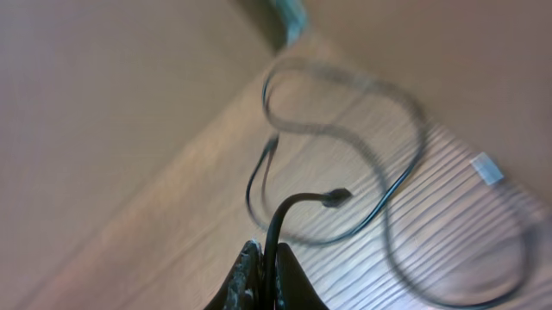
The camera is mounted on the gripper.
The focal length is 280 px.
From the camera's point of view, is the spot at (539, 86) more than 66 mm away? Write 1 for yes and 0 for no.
1
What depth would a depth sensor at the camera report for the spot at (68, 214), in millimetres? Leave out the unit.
485
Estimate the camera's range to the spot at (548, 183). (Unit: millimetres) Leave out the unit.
198
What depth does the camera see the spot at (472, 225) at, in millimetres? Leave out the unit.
253
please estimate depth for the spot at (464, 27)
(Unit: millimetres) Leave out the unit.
156
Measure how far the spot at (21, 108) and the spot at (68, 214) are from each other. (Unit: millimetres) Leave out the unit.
225
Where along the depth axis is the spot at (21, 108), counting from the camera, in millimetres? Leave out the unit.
338
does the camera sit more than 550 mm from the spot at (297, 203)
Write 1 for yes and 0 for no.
0
